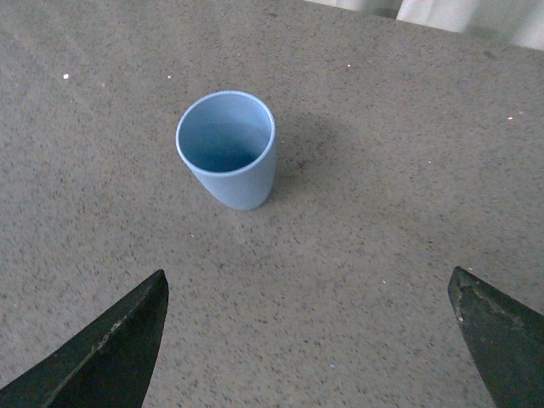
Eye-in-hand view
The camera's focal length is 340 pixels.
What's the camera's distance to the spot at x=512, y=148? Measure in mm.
355
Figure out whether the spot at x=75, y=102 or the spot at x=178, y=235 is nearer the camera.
spot at x=178, y=235
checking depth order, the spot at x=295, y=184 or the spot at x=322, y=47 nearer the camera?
spot at x=295, y=184
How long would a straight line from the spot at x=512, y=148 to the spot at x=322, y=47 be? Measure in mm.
250
